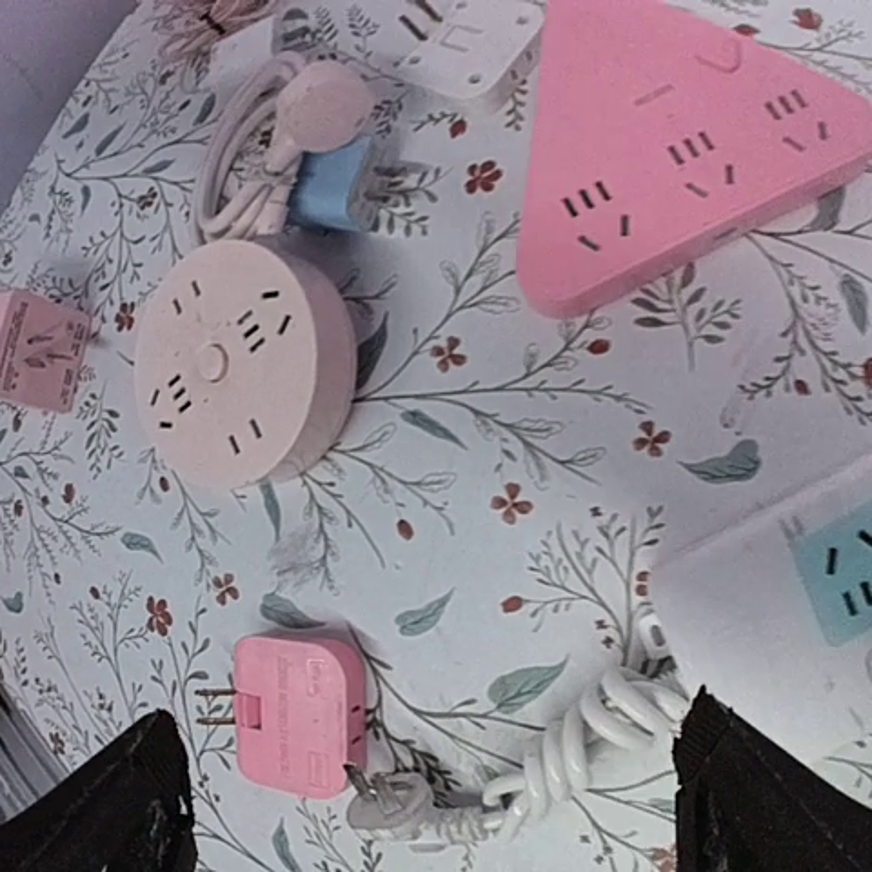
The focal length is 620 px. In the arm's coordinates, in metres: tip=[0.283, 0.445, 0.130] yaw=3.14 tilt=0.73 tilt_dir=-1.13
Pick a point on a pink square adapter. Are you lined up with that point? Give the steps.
Pink square adapter: pixel (298, 685)
Where the gripper would land if lowered straight down: (559, 647)
Offset right in the picture ≈ -0.096 m
Offset up in the picture ≈ -0.015 m
Picture right, in the arm's axes = (cos(yaw), sin(yaw)) = (cos(3.14), sin(3.14)) = (-1.000, 0.002)
Picture up, in the arm's axes = (-sin(yaw), cos(yaw)) = (-0.002, -1.000)
Move = offset right × picture right + offset up × picture up = -0.096 × (-1.000, 0.002) + (-0.015) × (-0.002, -1.000) = (0.096, 0.015) m
New position = tip + move = (0.283, 0.445) + (0.096, 0.015) = (0.379, 0.460) m
Distance to move = √(0.096² + 0.015²) = 0.097 m
Lined up (within 0.02 m)? 0.097 ≥ 0.02, so no
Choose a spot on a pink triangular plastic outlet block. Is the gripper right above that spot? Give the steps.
Pink triangular plastic outlet block: pixel (682, 135)
Where the gripper would land if lowered straight down: (559, 647)
Offset right in the picture ≈ 0.064 m
Offset up in the picture ≈ 0.165 m
Picture right, in the arm's axes = (cos(yaw), sin(yaw)) = (cos(3.14), sin(3.14)) = (-1.000, 0.002)
Picture up, in the arm's axes = (-sin(yaw), cos(yaw)) = (-0.002, -1.000)
Move = offset right × picture right + offset up × picture up = 0.064 × (-1.000, 0.002) + 0.165 × (-0.002, -1.000) = (-0.064, -0.165) m
New position = tip + move = (0.283, 0.445) + (-0.064, -0.165) = (0.219, 0.280) m
Distance to move = √((-0.064)² + (-0.165)²) = 0.177 m
Lined up (within 0.02 m)? 0.177 ≥ 0.02, so no
